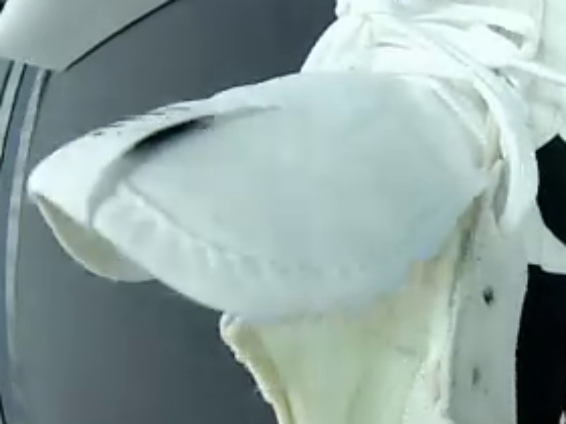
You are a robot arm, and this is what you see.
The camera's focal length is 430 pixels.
[INFO] camera range to the point at column 225, row 71: 29.6 centimetres.
[INFO] the point at column 550, row 93 or the point at column 255, row 65 farther away: The point at column 255, row 65.
[INFO] distance the point at column 516, row 17 to the point at column 255, row 65: 19.0 centimetres.
[INFO] the point at column 217, row 63 depth value: 30.4 centimetres.
[INFO] farther target (the point at column 516, row 17, the point at column 162, row 372): The point at column 162, row 372.
[INFO] d(the point at column 225, row 71, the point at column 217, row 63): 1.5 centimetres.
[INFO] the point at column 247, row 17 depth estimate: 29.4 centimetres.
